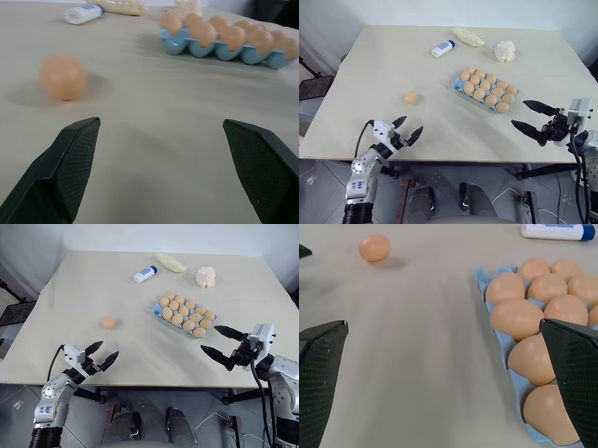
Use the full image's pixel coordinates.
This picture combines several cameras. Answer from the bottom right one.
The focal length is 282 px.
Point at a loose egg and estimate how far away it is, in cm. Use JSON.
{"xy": [376, 247], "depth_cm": 42.8}
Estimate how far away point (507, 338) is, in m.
0.26
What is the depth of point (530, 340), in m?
0.24
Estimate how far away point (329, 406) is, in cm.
8.3
